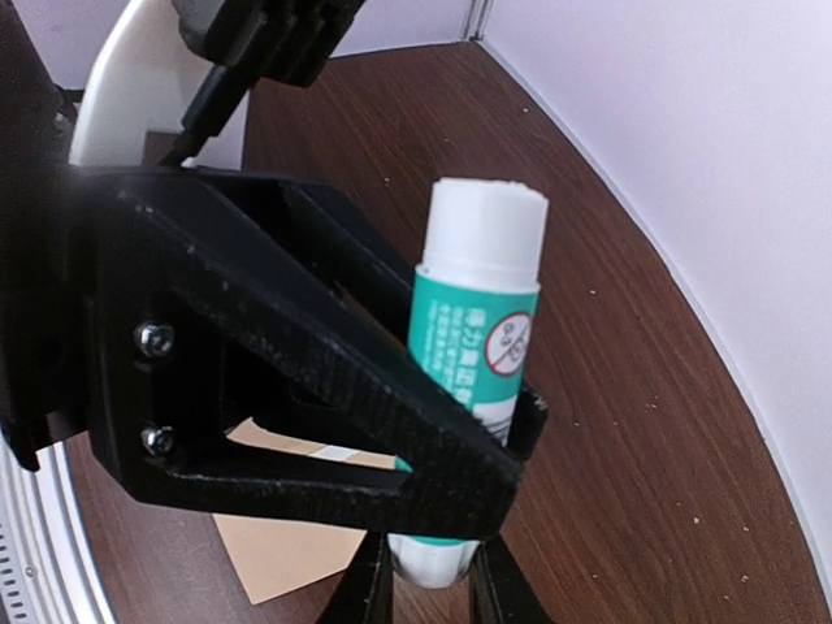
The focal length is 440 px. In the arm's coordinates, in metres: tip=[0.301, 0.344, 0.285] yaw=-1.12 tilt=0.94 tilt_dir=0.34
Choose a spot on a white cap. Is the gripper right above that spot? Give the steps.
White cap: pixel (486, 224)
Spot straight below the gripper: (429, 545)
Gap right in the picture ≈ 0.000 m
Gap up in the picture ≈ 0.041 m
Picture right, in the arm's axes = (cos(yaw), sin(yaw)) = (cos(-1.12), sin(-1.12)) = (0.436, -0.900)
Picture up, in the arm's axes = (-sin(yaw), cos(yaw)) = (0.900, 0.436)
Move = gap right × picture right + gap up × picture up = 0.000 × (0.436, -0.900) + 0.041 × (0.900, 0.436) = (0.037, 0.018) m
Target = tip + move = (0.301, 0.344) + (0.037, 0.018) = (0.338, 0.362) m
Length of the move = √(0.037² + 0.018²) = 0.041 m
Lined up (within 0.02 m)? 0.041 ≥ 0.02, so no
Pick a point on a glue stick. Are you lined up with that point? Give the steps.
Glue stick: pixel (475, 289)
Spot straight below the gripper: (429, 545)
Gap right in the picture ≈ -0.001 m
Gap up in the picture ≈ 0.035 m
Picture right, in the arm's axes = (cos(yaw), sin(yaw)) = (cos(-1.12), sin(-1.12)) = (0.436, -0.900)
Picture up, in the arm's axes = (-sin(yaw), cos(yaw)) = (0.900, 0.436)
Move = gap right × picture right + gap up × picture up = -0.001 × (0.436, -0.900) + 0.035 × (0.900, 0.436) = (0.031, 0.016) m
Target = tip + move = (0.301, 0.344) + (0.031, 0.016) = (0.332, 0.360) m
Length of the move = √(0.031² + 0.016²) = 0.035 m
Lined up (within 0.02 m)? 0.035 ≥ 0.02, so no
